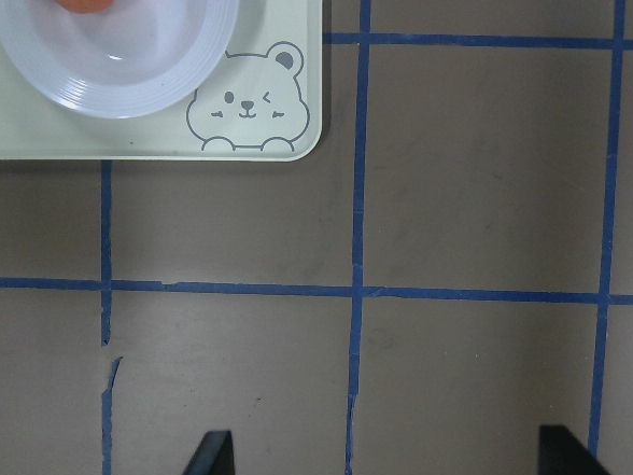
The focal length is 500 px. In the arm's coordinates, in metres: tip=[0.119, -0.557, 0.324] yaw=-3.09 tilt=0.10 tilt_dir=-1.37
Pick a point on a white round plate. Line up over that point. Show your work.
White round plate: at (124, 61)
Going straight down, the gripper lands at: (364, 315)
Offset right in the image ≈ -0.221 m
Offset up in the image ≈ 0.245 m
Image right, in the arm's axes = (cos(yaw), sin(yaw)) = (cos(-3.09), sin(-3.09)) = (-0.999, -0.052)
Image up, in the arm's axes = (-sin(yaw), cos(yaw)) = (0.052, -0.999)
Move = offset right · image right + offset up · image up = -0.221 · (-0.999, -0.052) + 0.245 · (0.052, -0.999) = (0.234, -0.233) m
Target = tip + move = (0.119, -0.557) + (0.234, -0.233) = (0.353, -0.790) m
Length of the move = √(0.234² + (-0.233)²) = 0.330 m
Lined up before moving (within 0.02 m)? 0.330 ≥ 0.02, so no
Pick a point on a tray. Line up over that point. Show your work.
Tray: at (255, 112)
Going straight down, the gripper lands at: (364, 315)
Offset right in the image ≈ -0.099 m
Offset up in the image ≈ 0.195 m
Image right, in the arm's axes = (cos(yaw), sin(yaw)) = (cos(-3.09), sin(-3.09)) = (-0.999, -0.052)
Image up, in the arm's axes = (-sin(yaw), cos(yaw)) = (0.052, -0.999)
Move = offset right · image right + offset up · image up = -0.099 · (-0.999, -0.052) + 0.195 · (0.052, -0.999) = (0.109, -0.190) m
Target = tip + move = (0.119, -0.557) + (0.109, -0.190) = (0.228, -0.747) m
Length of the move = √(0.109² + (-0.190)²) = 0.219 m
Lined up before moving (within 0.02 m)? 0.219 ≥ 0.02, so no
